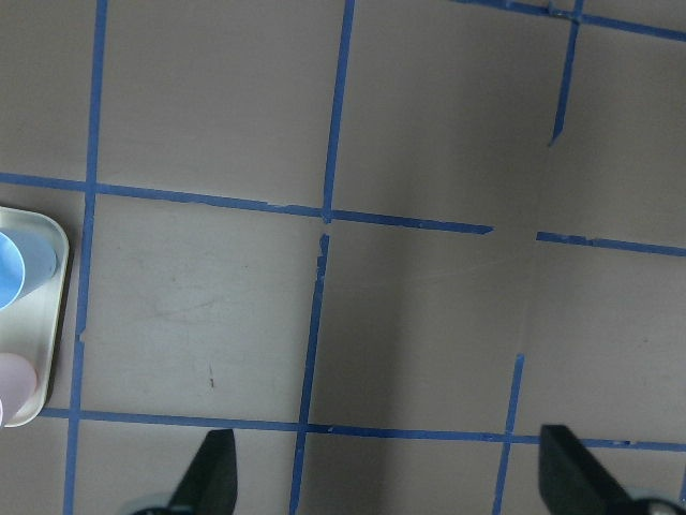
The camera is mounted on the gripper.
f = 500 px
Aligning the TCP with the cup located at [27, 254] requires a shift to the left.
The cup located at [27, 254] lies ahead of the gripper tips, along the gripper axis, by 27.1 cm.
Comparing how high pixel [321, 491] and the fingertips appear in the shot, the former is lower.
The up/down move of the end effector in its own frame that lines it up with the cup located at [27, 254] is 3.1 cm up.
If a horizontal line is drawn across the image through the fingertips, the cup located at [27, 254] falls above it.
